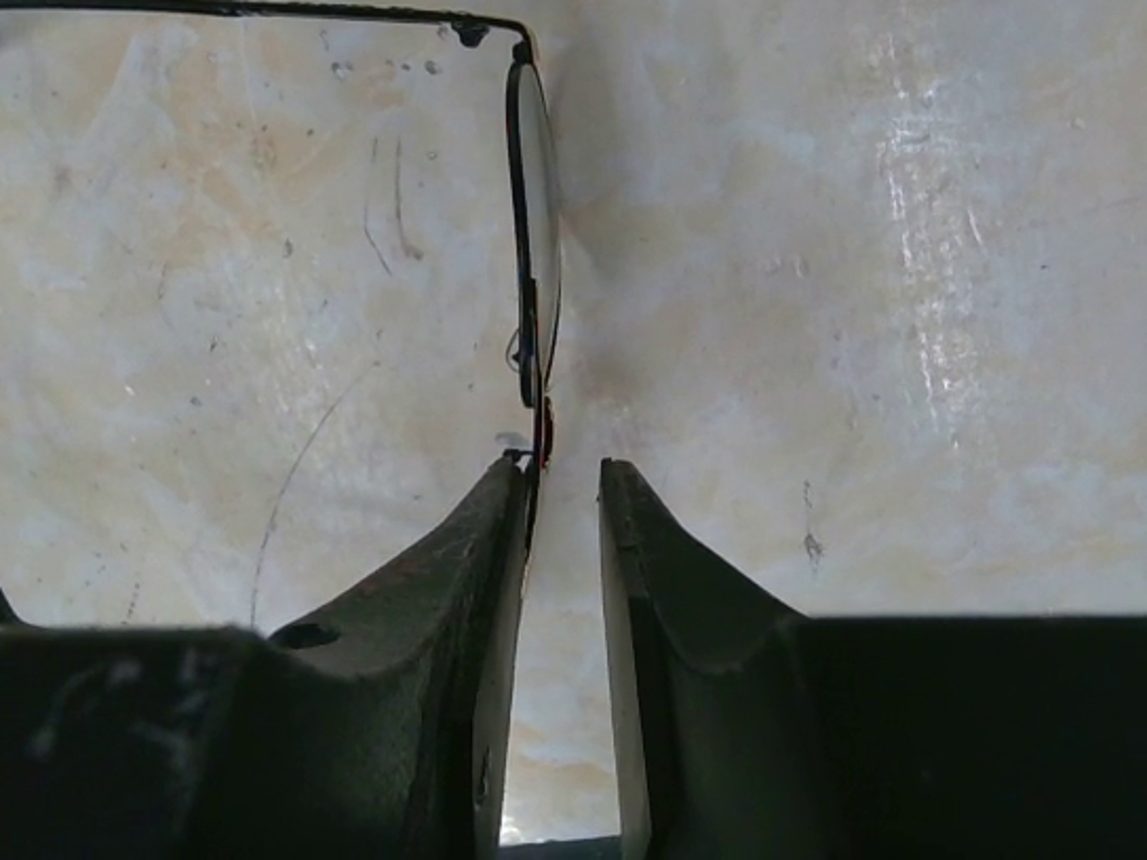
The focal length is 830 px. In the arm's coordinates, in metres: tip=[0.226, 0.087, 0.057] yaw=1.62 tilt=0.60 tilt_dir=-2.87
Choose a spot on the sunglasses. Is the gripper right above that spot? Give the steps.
Sunglasses: pixel (530, 207)
Where the gripper would land: (598, 389)
Error right in the picture: about -0.015 m
Error up in the picture: about 0.042 m
Picture right, in the arm's axes = (cos(yaw), sin(yaw)) = (cos(1.62), sin(1.62)) = (-0.049, 0.999)
Picture up, in the arm's axes = (-sin(yaw), cos(yaw)) = (-0.999, -0.049)
Move = error right * picture right + error up * picture up = -0.015 * (-0.049, 0.999) + 0.042 * (-0.999, -0.049) = (-0.041, -0.017) m
New position = tip + move = (0.226, 0.087) + (-0.041, -0.017) = (0.185, 0.070) m
Distance to move = sqrt((-0.041)^2 + (-0.017)^2) = 0.044 m
Lined up (within 0.02 m)? 0.044 >= 0.02, so no
